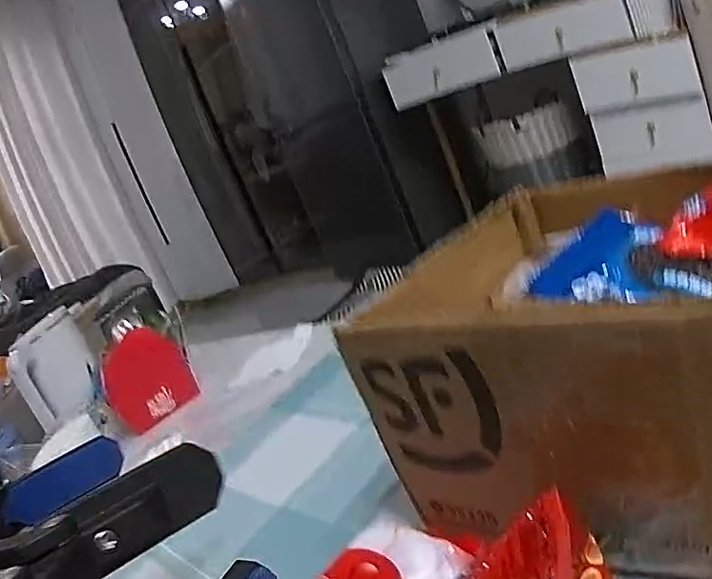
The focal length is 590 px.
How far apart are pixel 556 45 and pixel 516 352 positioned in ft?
5.201

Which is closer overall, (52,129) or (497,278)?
(497,278)

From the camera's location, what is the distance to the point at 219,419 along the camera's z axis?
0.715 metres

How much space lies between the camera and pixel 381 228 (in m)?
2.193

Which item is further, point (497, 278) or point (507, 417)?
point (497, 278)

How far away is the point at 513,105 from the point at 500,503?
1907mm

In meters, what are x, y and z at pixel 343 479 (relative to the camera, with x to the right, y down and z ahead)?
(-0.009, 0.097, 0.296)

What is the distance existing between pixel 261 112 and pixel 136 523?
7.547 feet

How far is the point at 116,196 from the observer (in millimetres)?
3204

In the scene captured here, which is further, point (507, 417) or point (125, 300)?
point (125, 300)

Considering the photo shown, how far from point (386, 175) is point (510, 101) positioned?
0.493 metres

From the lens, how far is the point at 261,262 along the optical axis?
285.3cm

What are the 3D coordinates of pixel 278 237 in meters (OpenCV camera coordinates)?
(-0.364, -0.244, 2.703)

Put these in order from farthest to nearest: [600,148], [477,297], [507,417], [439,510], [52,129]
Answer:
1. [52,129]
2. [600,148]
3. [477,297]
4. [439,510]
5. [507,417]

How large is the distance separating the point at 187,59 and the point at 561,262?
264.6 centimetres

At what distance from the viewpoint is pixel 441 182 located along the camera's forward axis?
2.140 meters

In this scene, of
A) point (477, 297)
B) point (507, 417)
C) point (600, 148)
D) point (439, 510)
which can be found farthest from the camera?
point (600, 148)

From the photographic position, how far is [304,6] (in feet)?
6.206

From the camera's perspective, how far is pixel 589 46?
4.689 feet

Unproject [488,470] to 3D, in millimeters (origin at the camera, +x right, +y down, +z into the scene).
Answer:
(42, 58, 179)

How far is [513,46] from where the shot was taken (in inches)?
61.27

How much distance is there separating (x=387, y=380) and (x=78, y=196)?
3344mm

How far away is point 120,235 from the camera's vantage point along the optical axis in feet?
10.584
